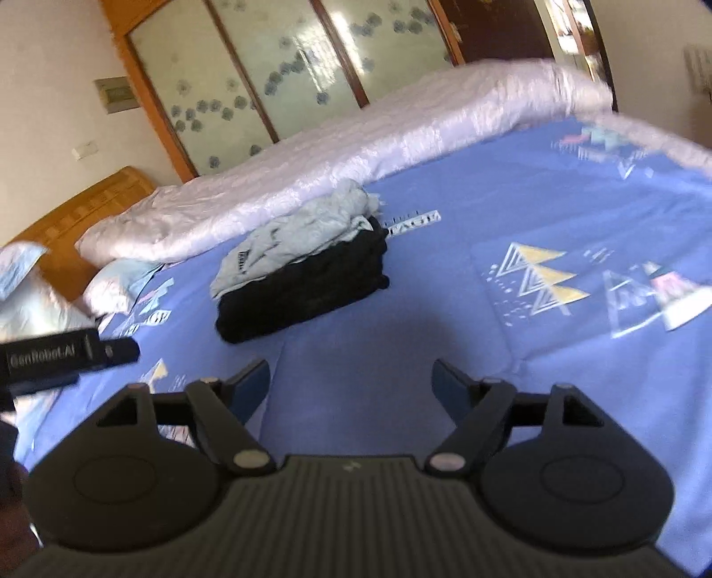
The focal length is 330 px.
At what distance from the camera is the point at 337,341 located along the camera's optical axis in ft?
1.205

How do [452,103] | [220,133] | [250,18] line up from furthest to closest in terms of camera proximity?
[220,133] > [250,18] > [452,103]

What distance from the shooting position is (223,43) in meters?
1.661

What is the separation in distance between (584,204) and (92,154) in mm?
2075

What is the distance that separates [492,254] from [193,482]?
0.389 m

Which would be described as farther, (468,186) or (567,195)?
(468,186)

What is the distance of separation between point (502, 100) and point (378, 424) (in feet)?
2.533

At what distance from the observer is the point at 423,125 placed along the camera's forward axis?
2.305 feet

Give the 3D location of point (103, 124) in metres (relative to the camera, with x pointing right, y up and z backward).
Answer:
(-1.497, 1.014, -1.400)

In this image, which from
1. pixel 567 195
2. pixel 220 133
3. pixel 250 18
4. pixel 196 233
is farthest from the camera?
pixel 220 133

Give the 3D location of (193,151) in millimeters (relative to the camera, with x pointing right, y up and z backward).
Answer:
(-1149, 1027, -2093)

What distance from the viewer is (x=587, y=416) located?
6.7 cm

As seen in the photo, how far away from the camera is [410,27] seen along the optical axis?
1.617 meters

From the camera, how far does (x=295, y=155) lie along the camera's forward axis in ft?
3.450

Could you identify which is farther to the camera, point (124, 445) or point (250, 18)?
point (250, 18)

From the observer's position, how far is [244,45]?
1683mm

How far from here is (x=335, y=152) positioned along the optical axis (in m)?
0.828

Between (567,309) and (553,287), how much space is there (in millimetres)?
35

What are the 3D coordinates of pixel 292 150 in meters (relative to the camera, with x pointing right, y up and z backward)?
(-0.214, 0.523, -1.142)

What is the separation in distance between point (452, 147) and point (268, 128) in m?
1.738

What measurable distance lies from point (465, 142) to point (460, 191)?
25.8cm

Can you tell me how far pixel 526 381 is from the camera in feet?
0.760

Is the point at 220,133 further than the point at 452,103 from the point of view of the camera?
Yes
